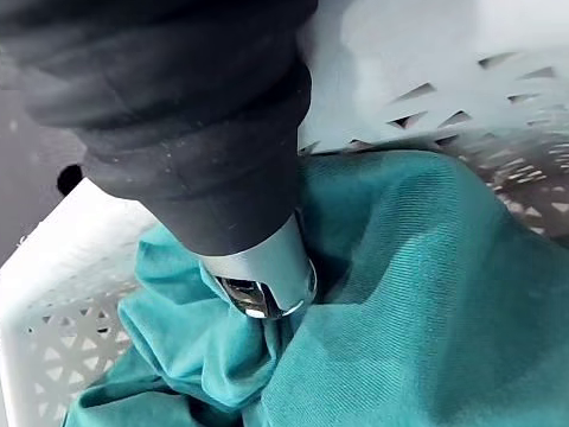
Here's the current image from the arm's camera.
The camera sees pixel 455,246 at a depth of 7 cm.
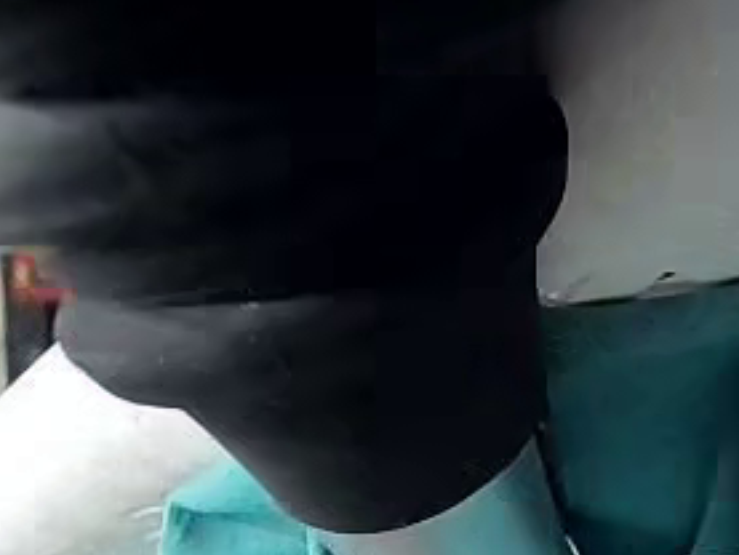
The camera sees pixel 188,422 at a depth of 11 cm.
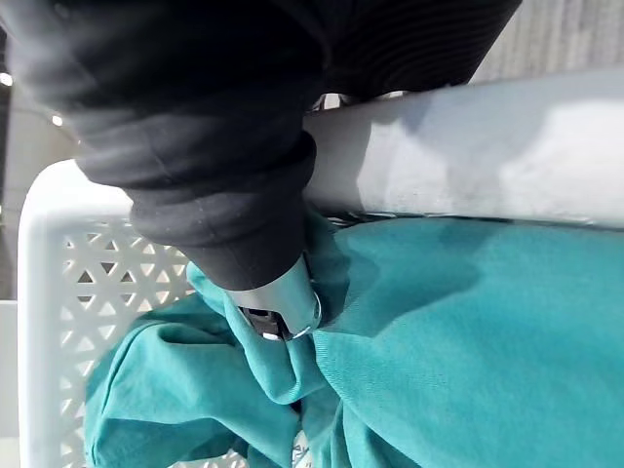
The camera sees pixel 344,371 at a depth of 10 cm.
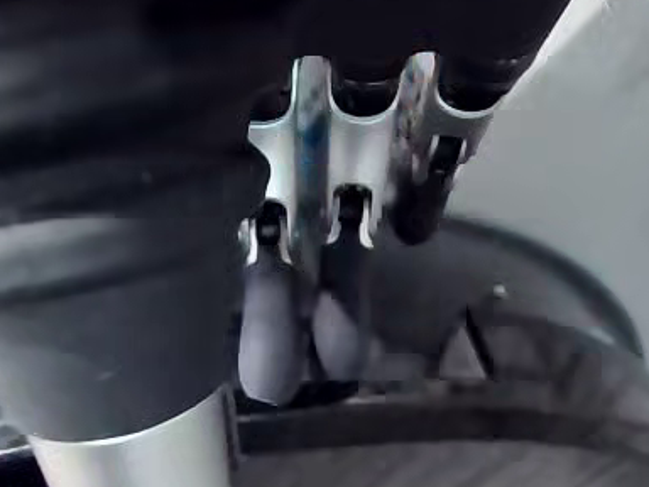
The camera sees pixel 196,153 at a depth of 5 cm.
